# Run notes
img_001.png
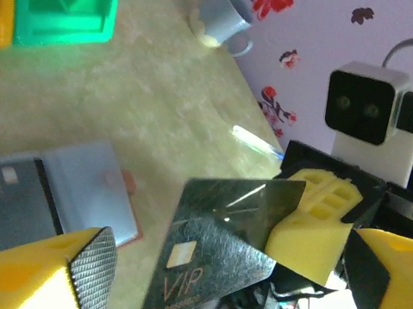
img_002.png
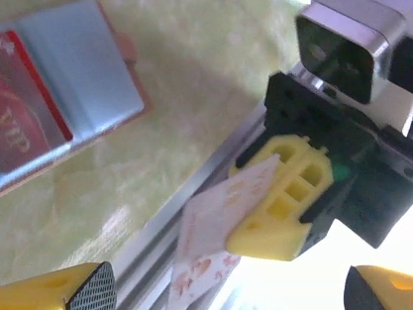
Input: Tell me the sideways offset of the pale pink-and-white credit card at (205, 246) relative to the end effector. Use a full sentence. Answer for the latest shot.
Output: The TCP must translate sideways to align with the pale pink-and-white credit card at (205, 246), by 0.011 m left.
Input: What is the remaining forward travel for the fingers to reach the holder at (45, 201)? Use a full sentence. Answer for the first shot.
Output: Along where the gripper points, the separation between its tips and the holder at (45, 201) is 0.125 m.
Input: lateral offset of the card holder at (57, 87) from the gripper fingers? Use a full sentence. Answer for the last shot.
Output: The horizontal offset in the image from the tool tip to the card holder at (57, 87) is 0.126 m left.
